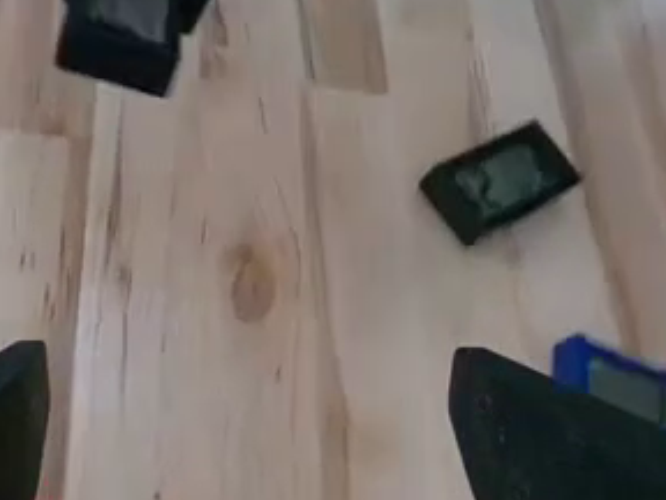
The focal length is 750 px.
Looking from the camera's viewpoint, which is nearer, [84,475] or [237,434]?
[84,475]

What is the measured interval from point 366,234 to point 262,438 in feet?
0.318

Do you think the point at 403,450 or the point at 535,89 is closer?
the point at 403,450

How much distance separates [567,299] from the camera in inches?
13.16

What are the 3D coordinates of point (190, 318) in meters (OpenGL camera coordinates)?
(-0.052, -0.025, -0.270)

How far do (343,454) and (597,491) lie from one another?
0.194 meters

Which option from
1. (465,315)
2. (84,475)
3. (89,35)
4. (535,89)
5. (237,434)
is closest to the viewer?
(89,35)

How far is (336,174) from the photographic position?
0.323 metres

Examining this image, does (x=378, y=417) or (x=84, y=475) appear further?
(x=378, y=417)

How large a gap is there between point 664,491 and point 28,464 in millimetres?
70

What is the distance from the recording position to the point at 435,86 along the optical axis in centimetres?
36.6

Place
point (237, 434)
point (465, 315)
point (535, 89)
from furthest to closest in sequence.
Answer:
point (535, 89) → point (465, 315) → point (237, 434)

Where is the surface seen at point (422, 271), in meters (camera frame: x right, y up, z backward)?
(0.034, -0.009, -0.316)

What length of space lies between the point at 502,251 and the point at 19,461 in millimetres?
271

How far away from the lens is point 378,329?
0.970 ft

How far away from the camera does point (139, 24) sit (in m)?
0.210

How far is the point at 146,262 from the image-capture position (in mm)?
273

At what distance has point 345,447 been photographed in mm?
269

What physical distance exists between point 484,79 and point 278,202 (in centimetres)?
13.2

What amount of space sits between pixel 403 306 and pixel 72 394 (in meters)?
0.133

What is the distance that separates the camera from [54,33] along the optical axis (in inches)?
12.00

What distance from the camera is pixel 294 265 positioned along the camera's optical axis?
29.6cm

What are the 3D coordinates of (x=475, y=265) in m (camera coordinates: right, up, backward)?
(0.056, -0.006, -0.326)
